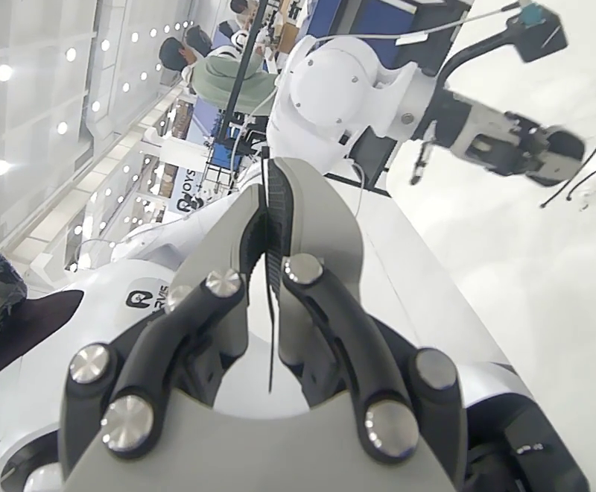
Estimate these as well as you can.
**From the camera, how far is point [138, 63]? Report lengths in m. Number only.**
5.805

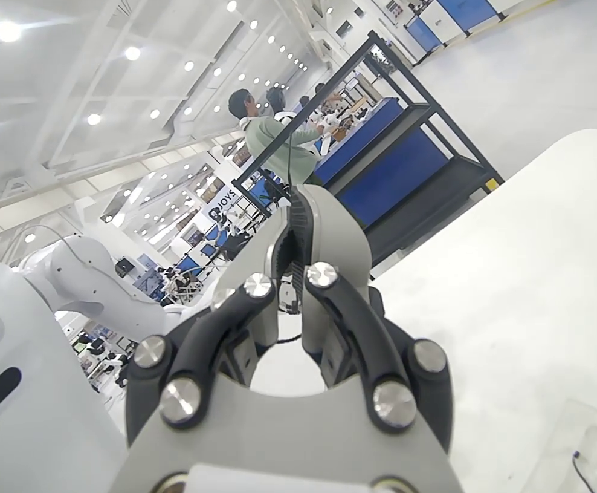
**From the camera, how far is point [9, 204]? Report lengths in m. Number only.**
3.721

